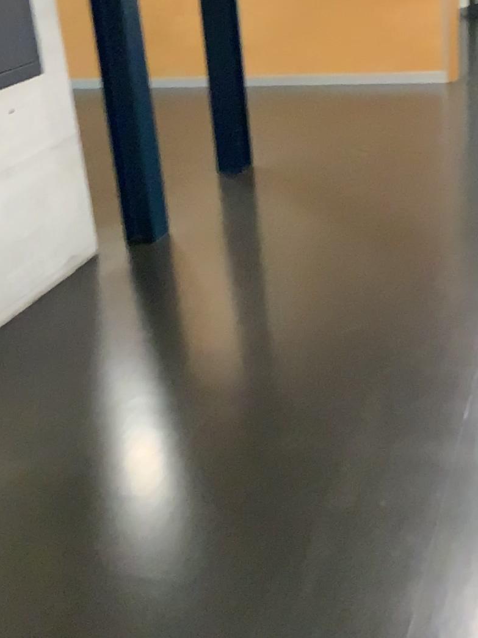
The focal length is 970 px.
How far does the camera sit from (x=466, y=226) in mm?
4167

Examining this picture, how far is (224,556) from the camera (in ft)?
7.59

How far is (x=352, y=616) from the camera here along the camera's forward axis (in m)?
2.08

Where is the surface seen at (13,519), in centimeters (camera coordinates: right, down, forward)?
(-58, 51, 255)

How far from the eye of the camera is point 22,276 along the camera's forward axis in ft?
12.7

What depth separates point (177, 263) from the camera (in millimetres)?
4118

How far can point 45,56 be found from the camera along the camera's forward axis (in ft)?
12.8

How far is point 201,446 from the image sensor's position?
2.78 meters

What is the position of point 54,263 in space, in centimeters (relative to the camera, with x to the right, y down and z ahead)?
(-77, -23, 407)

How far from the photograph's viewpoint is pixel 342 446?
2.70 metres

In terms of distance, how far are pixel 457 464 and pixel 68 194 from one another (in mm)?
2231

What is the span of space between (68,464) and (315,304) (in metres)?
1.21

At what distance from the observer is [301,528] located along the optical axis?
2379 mm

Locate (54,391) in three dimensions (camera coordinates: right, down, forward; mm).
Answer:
(-597, 233, 3190)
